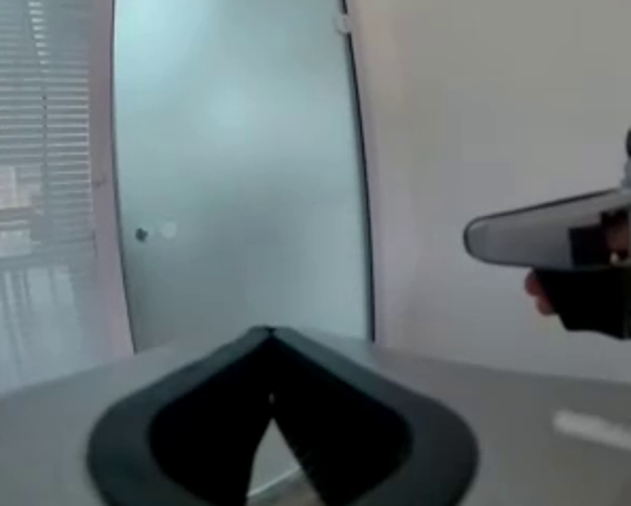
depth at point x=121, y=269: 0.644 metres.
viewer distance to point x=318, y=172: 1.010 metres.
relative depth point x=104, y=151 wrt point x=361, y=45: -0.471 metres.
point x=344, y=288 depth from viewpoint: 1.155 metres.
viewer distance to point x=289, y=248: 0.971 metres.
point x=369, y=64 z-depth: 1.076 metres.
